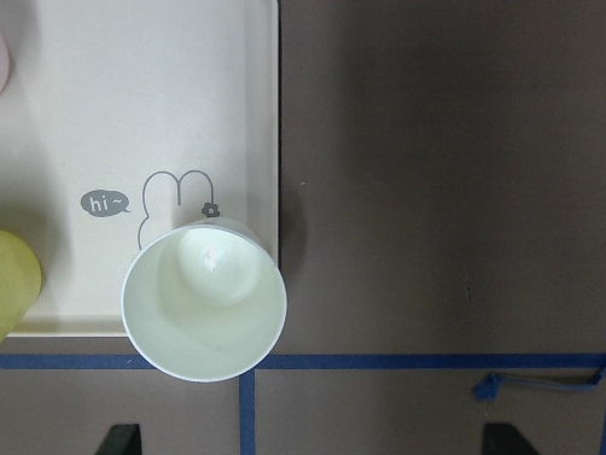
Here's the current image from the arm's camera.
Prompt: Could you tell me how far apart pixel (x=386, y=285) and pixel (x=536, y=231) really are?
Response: 97 millimetres

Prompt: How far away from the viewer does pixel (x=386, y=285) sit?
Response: 352 millimetres

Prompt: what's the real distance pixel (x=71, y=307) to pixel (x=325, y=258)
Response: 160 millimetres

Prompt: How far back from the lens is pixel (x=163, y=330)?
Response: 289 millimetres

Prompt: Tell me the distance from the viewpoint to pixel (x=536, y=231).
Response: 351 millimetres

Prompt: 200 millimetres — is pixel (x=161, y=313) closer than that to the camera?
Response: no

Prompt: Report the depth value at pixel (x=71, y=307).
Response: 341 millimetres

